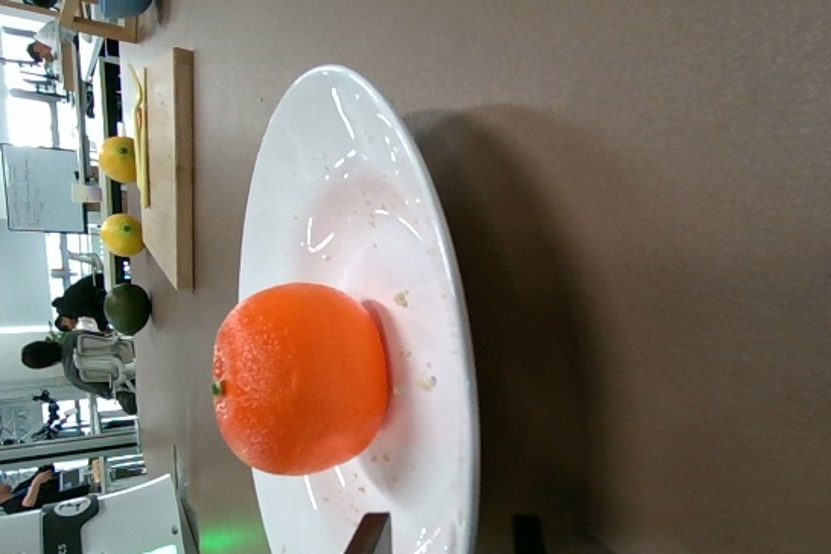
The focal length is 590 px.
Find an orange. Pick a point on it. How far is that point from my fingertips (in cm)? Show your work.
Where the fingertips would meet: at (452, 550), depth ≈ 16.4 cm
Orange: at (299, 352), depth ≈ 20.5 cm
Forward = object depth − fingertip depth = 20.5 − 16.4 = 4.1 cm
Right of the fingertips ≈ -5.6 cm
Down from the fingertips ≈ -5.4 cm
Distance = √(forward² + right² + down²) = √(4.1² + (-5.6)² + (-5.4)²) = 8.8 cm
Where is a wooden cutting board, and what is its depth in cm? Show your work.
Pixel: (168, 218)
Opposite edges: (167, 276), (168, 53)
Span in the image = √((168 − 167)² + (276 − 53)²) = 223 px
True span ≈ 23.7 cm
Distance = focal length × true span / span in the image = 590 × 23.7 / 223 = 62.7 cm
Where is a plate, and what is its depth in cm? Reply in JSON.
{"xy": [343, 204], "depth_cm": 24.7}
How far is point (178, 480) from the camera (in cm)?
80.5
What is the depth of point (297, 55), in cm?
32.4
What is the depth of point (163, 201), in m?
0.67
